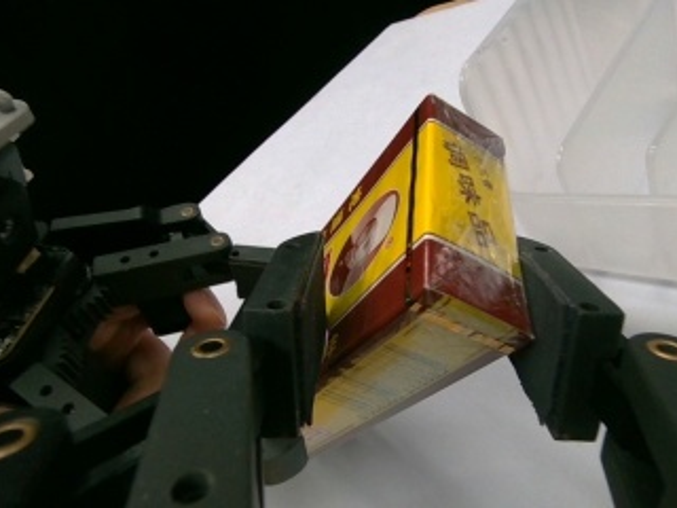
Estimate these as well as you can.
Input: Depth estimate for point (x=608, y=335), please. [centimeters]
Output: Around 7.1 centimeters
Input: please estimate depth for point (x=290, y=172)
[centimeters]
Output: Around 43.0 centimeters
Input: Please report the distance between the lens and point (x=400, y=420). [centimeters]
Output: Around 18.9 centimeters
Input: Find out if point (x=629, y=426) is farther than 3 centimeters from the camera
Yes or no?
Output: Yes
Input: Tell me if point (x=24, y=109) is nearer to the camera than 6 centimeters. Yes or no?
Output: No
